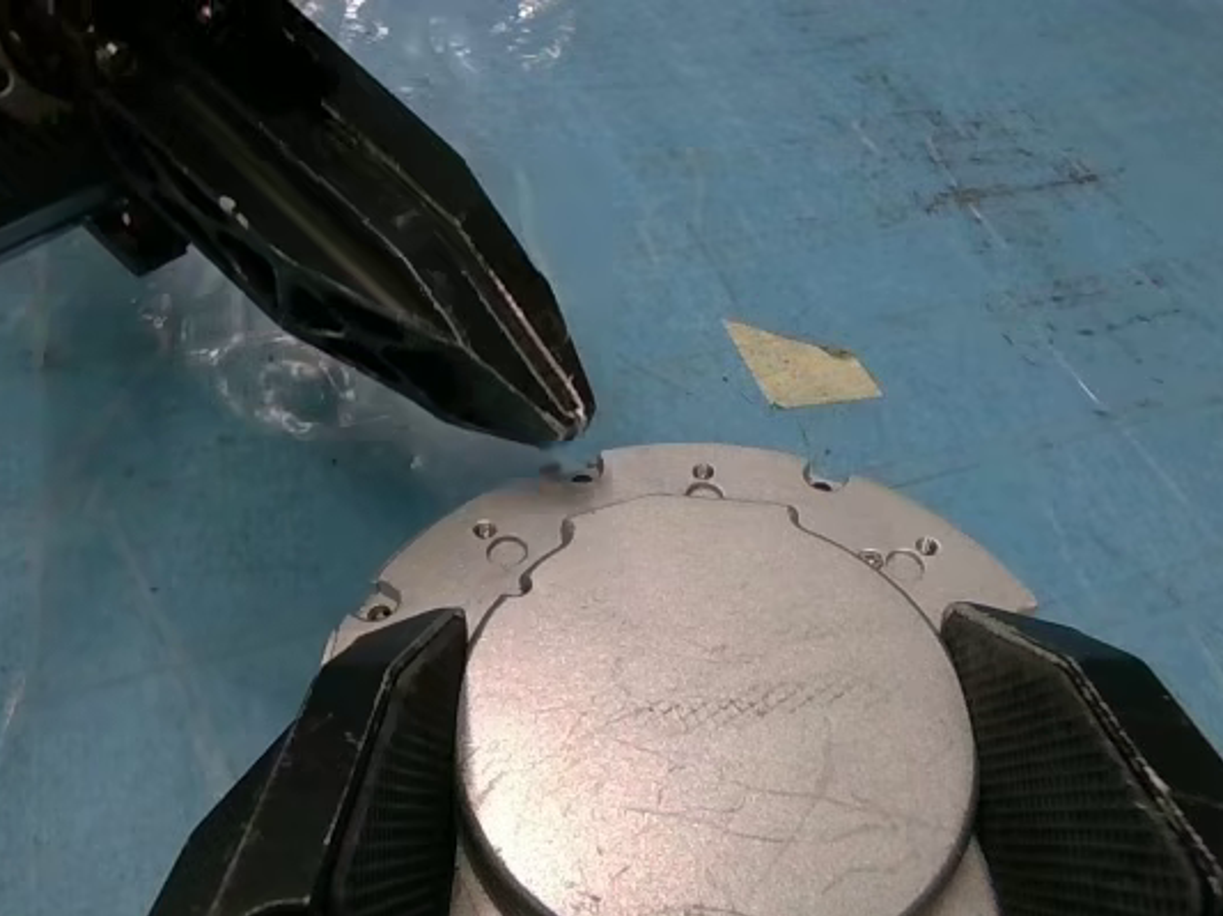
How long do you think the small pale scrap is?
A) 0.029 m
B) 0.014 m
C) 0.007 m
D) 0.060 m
A
